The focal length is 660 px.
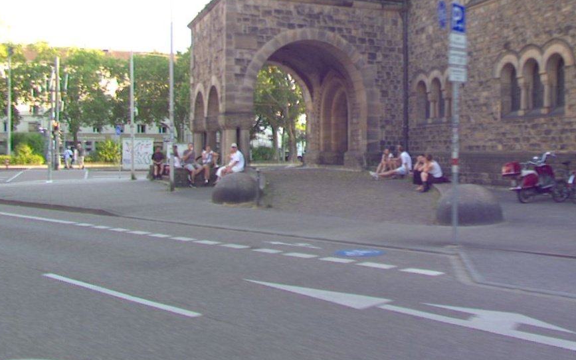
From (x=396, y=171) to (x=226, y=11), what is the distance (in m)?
8.00

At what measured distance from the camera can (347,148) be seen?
26.7 m

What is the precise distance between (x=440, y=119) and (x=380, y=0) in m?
5.13

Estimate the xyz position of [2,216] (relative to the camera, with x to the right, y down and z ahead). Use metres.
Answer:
(-6.64, 0.81, 16.46)

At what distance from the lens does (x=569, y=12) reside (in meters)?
16.6

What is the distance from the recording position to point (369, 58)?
24.7 metres

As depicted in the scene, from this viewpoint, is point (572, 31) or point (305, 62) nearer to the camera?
point (572, 31)

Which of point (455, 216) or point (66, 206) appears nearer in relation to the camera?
point (455, 216)

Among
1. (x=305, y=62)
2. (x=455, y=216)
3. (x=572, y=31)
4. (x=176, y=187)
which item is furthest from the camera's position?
(x=305, y=62)

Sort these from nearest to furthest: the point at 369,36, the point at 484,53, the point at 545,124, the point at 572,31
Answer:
the point at 572,31 → the point at 545,124 → the point at 484,53 → the point at 369,36

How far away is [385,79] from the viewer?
24.9 meters

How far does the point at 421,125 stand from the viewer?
24.2 meters

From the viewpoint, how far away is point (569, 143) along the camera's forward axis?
1676 cm

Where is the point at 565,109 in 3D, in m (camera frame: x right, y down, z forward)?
(7.53, -1.84, 17.18)

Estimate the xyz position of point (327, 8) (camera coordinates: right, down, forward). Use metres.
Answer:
(1.52, -6.16, 24.19)

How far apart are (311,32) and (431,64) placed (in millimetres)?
4512

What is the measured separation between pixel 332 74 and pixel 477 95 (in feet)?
28.6

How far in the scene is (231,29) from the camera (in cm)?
2308

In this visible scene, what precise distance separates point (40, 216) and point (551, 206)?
1180cm

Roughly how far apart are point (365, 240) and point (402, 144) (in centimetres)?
1513

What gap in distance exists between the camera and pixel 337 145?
2917 centimetres

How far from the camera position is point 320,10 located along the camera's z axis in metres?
24.0

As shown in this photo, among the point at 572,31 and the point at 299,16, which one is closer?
the point at 572,31
